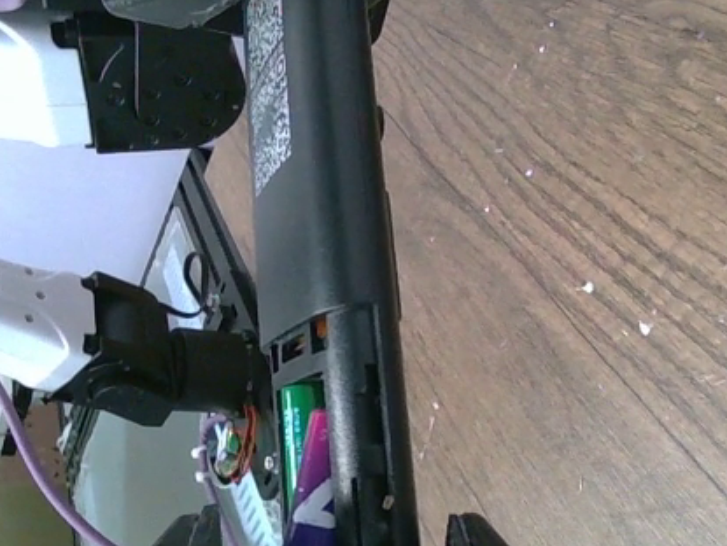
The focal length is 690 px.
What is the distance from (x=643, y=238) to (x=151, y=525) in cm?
58.8

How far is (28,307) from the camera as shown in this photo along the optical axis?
409mm

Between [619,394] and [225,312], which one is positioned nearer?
[619,394]

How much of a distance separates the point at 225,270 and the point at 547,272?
14.06 inches

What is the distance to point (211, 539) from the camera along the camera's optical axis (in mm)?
85

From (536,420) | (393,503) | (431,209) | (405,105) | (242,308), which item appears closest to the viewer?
(393,503)

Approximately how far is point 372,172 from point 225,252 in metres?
0.530

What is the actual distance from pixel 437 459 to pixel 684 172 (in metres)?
0.183

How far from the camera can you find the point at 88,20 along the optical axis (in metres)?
0.260

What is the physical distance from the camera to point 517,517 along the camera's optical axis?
305mm

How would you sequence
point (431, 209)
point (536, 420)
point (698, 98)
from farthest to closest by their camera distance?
point (431, 209) > point (536, 420) > point (698, 98)

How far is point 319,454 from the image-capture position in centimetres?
10.0

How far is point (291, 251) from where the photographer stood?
0.352ft

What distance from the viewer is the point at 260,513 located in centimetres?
49.5

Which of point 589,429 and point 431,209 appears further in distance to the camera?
point 431,209

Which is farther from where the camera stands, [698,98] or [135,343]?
[135,343]

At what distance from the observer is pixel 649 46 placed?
0.953ft

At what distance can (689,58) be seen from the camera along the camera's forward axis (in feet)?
0.897

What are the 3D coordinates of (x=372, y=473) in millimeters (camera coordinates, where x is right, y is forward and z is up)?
(1, 92, -27)

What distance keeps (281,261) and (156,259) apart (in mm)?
708

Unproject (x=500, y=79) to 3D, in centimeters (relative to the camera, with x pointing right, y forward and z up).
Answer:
(7.1, 36.2, 10.0)

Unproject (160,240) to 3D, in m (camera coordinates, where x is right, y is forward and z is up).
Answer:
(-0.236, 0.790, 0.037)

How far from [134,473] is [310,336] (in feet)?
2.369
